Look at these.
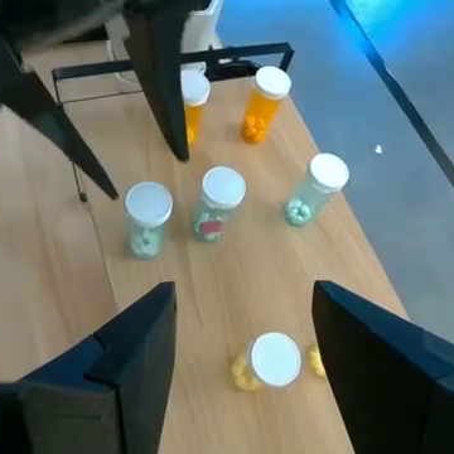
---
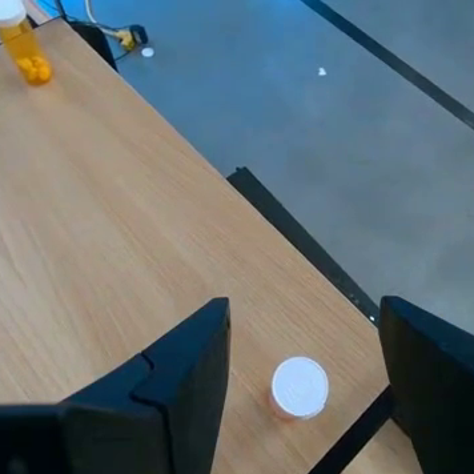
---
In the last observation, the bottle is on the left.
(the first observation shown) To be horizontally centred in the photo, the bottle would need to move left.
